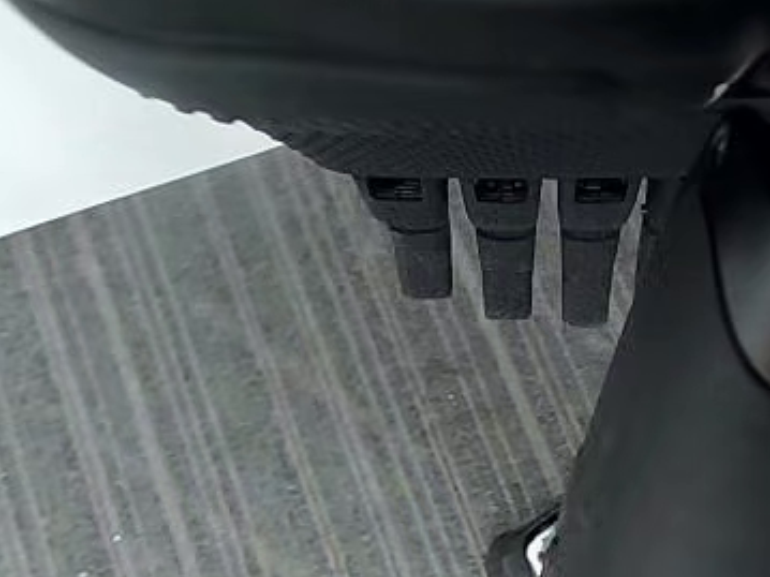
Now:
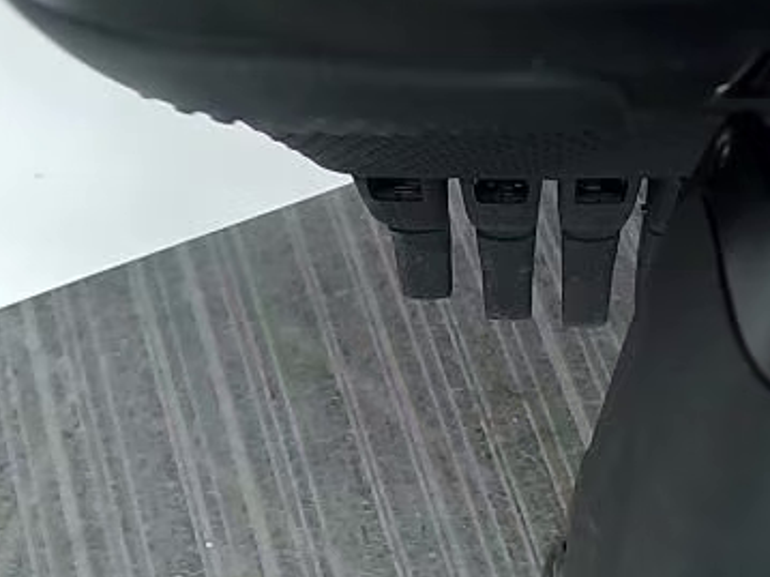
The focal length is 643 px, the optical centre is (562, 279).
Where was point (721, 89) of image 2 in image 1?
on the gripper
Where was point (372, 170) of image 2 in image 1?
on the gripper
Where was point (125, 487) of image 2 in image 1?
[17, 481]
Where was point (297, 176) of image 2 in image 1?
[210, 141]
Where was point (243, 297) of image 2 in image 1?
[150, 271]
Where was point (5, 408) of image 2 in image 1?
out of view
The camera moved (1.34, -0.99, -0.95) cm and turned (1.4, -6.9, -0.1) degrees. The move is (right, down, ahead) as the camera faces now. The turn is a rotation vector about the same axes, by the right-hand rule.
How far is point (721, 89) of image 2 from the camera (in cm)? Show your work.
Same point in image 1: it moves with the camera, so can't triangulate
Depth by eye: about 6.0 cm
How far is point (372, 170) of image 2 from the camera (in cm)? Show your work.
Same point in image 1: it moves with the camera, so can't triangulate
Depth by eye: about 8.6 cm
